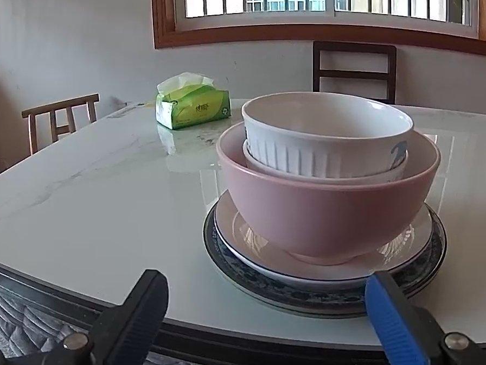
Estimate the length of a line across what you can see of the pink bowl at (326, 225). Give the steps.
Physical size ≈ 12.1 cm
Edge pixels: (229, 190), (424, 200)
Apparent size = √((424 − 229)² + (200 − 190)²) = 195 px
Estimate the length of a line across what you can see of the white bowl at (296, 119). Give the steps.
Physical size ≈ 9.5 cm
Edge pixels: (247, 135), (407, 135)
Apparent size = 407 − 247 = 160 px
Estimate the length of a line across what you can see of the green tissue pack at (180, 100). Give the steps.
Physical size ≈ 14.7 cm
Edge pixels: (155, 106), (226, 90)
Apparent size = √((226 − 155)² + (106 − 90)²) = 73 px
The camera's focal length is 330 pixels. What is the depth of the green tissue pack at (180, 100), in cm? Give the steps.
Distance = focal length × physical size ÷ apparent size = 330 × 14.7 ÷ 73 = 66.5 cm
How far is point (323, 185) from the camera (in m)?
0.16
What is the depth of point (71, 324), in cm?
22.8
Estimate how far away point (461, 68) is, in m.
1.20
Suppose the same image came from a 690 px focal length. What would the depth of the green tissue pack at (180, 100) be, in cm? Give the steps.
Distance = focal length × physical size ÷ apparent size = 690 × 14.7 ÷ 73 = 138.9 cm
